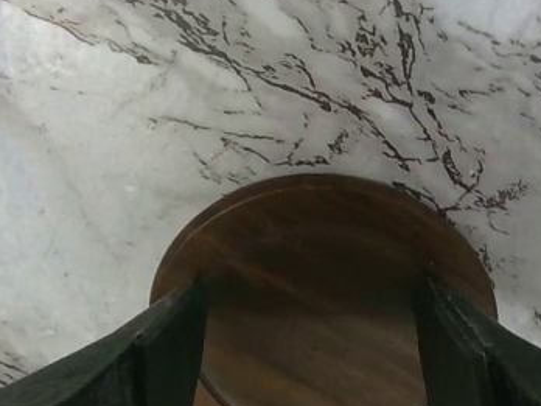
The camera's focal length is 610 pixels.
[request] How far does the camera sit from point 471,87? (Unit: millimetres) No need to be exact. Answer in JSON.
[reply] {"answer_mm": 131}
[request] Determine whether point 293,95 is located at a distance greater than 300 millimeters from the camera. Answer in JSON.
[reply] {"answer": false}
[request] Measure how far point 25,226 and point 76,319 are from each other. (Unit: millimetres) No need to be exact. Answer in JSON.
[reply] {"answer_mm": 30}
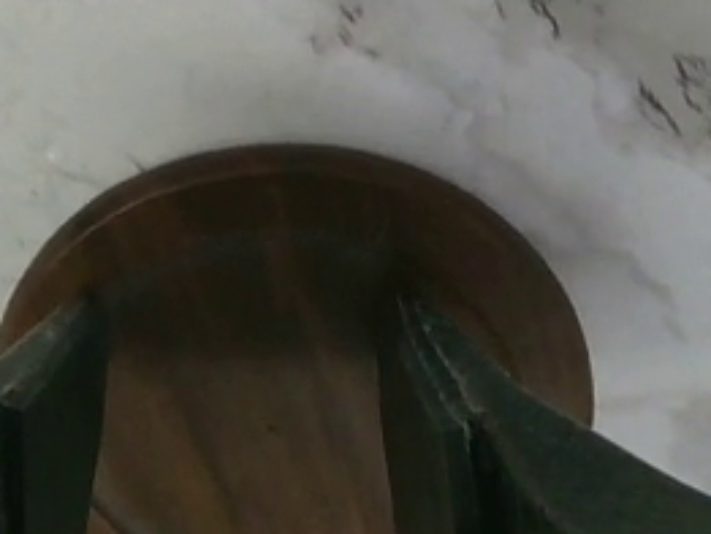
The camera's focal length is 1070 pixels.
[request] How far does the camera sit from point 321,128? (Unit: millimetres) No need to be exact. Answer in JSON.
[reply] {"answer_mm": 144}
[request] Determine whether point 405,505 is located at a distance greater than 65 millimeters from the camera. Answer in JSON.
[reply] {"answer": true}
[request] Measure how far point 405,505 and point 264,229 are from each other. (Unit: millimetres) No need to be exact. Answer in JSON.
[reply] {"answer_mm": 45}
